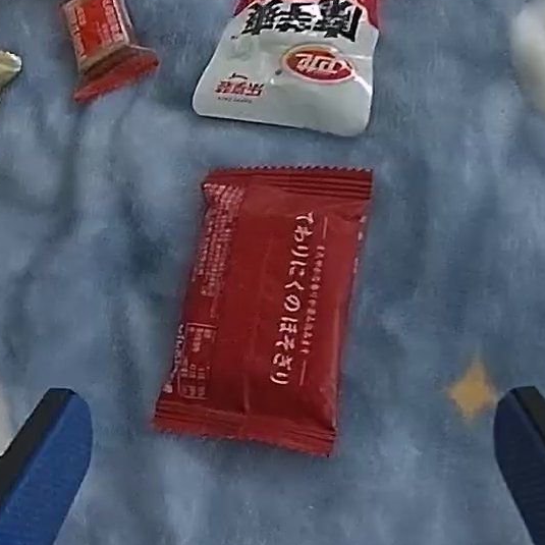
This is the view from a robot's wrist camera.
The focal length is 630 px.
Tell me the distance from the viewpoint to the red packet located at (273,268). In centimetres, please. about 19.0 centimetres
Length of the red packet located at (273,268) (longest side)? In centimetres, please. about 8.7 centimetres
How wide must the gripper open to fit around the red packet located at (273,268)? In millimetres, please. about 49 millimetres
